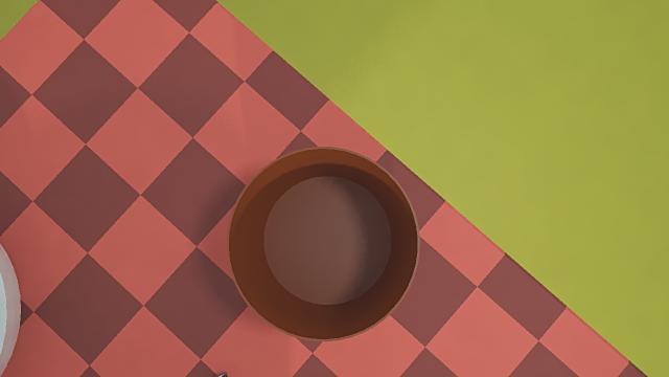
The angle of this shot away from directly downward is 5°.
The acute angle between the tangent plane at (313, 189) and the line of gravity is 90°.
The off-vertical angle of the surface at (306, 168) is 8°.
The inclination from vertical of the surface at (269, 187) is 7°.
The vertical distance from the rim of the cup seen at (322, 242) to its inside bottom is 63 millimetres.
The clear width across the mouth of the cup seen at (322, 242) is 90 millimetres.
